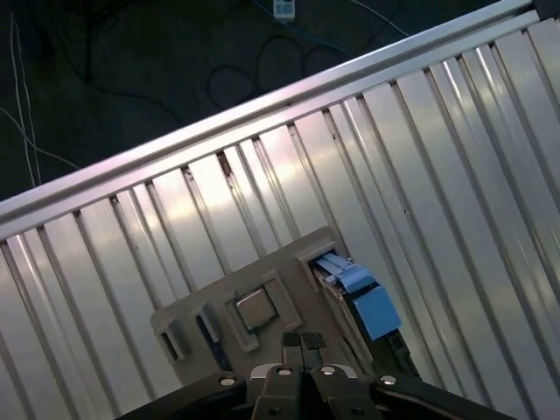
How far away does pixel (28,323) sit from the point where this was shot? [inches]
~13.8 inches
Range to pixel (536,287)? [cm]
~37.0 centimetres
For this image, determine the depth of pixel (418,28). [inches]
~48.9 inches
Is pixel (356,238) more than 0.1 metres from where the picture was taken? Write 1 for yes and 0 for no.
1
